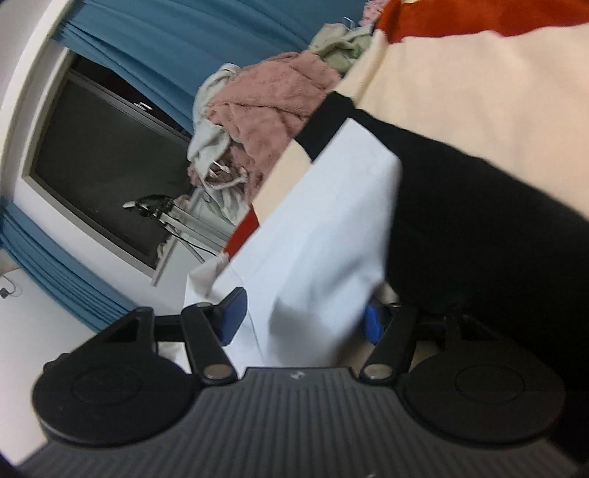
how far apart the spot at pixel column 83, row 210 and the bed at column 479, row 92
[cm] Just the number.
224.4
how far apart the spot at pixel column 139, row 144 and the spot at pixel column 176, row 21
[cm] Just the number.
83.2
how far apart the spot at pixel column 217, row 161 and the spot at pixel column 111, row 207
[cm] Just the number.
118.9
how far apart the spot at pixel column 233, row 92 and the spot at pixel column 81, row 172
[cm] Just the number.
147.1
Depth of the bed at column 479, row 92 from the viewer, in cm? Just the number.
12.5
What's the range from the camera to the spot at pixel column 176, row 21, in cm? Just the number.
112.5
